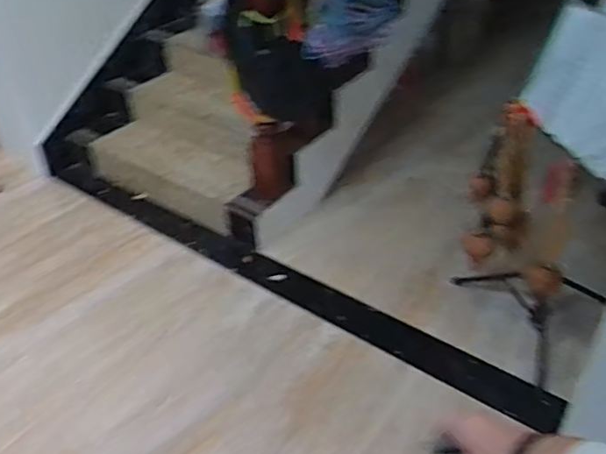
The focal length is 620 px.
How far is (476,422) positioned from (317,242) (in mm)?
1528

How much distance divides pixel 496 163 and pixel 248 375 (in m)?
0.953

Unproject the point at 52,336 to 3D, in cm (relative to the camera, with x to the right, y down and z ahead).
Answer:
(-84.3, 36.7, 208.0)

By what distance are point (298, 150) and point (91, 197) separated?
1114mm

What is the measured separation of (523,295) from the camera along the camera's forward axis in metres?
1.893

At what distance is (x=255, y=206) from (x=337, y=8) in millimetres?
769

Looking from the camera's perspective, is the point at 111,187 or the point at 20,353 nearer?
the point at 20,353

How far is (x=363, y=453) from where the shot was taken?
1.635 metres

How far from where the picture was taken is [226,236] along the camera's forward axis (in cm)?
234.3

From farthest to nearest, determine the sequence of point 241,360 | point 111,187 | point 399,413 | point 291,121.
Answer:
point 111,187 → point 291,121 → point 241,360 → point 399,413

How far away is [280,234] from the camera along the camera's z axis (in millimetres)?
2267

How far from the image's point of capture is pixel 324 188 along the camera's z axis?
2237mm

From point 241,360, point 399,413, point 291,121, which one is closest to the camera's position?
point 399,413

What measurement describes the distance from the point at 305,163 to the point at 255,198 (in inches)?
9.93

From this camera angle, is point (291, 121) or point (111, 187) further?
point (111, 187)

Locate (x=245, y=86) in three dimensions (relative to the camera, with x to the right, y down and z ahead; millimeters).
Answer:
(-201, -490, 2148)

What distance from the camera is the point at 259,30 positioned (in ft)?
6.485

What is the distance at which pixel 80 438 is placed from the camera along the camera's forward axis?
5.777ft

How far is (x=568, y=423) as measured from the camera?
5.612ft

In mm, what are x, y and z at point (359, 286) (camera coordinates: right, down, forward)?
(195, 205, 2138)

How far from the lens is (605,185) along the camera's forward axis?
1.676 metres

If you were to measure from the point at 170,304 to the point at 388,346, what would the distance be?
2.494ft
